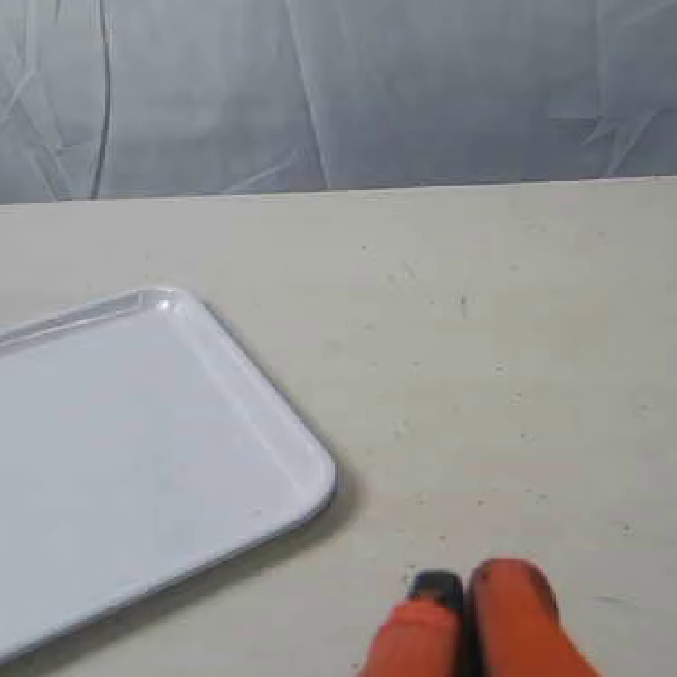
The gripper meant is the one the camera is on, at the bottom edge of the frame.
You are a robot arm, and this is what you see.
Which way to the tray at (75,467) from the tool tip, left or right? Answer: left
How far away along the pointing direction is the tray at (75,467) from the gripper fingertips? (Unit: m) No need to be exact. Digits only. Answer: 0.29
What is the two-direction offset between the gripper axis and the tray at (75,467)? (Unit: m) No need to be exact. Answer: left: 0.18, down: 0.11
